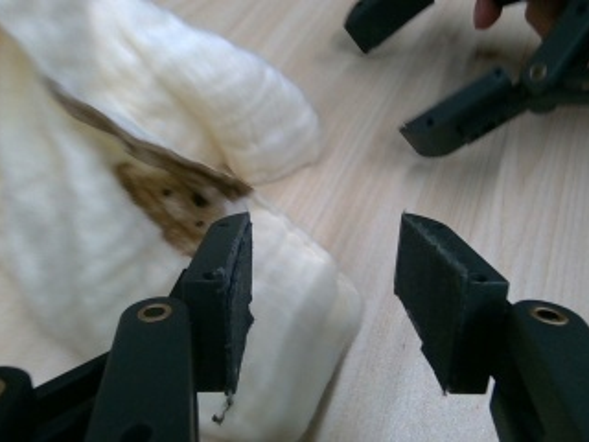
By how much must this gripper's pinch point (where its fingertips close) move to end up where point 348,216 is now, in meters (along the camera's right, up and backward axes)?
(0.012, 0.009, -0.039)

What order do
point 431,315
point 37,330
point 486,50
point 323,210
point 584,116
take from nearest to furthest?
point 431,315
point 37,330
point 323,210
point 584,116
point 486,50

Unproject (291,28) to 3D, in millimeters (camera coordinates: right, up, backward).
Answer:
(-2, 104, -215)

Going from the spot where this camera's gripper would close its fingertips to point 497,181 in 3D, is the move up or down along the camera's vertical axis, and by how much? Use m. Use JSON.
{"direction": "up", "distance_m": 0.025}

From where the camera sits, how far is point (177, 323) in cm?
6.5

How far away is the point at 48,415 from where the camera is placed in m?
0.059

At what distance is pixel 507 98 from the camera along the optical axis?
14.2 cm

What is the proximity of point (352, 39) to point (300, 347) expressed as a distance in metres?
0.177

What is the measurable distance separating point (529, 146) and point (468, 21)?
0.331 ft

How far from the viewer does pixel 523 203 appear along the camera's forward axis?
16.8 centimetres

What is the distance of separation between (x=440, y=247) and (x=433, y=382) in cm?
6.3

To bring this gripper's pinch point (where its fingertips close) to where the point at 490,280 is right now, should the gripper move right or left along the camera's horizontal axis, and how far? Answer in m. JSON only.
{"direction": "right", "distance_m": 0.026}

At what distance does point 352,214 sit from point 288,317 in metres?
0.063

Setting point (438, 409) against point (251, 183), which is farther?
point (251, 183)

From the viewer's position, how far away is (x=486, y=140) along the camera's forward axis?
0.610 feet

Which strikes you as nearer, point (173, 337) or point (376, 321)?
point (173, 337)

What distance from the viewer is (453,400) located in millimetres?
122

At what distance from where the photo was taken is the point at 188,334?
0.062 meters

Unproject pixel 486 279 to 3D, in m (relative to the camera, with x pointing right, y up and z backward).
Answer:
(0.034, -0.010, -0.070)

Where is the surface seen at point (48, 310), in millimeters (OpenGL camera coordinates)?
(-62, -23, -99)

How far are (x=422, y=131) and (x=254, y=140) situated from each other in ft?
0.205

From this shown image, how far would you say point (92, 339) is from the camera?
95 mm

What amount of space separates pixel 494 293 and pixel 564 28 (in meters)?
0.113

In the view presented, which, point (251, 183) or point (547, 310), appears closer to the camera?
point (547, 310)

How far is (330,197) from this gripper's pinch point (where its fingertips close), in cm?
4.6

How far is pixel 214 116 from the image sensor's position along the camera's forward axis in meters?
0.145

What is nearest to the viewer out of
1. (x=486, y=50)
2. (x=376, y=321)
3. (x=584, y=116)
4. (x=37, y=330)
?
(x=37, y=330)
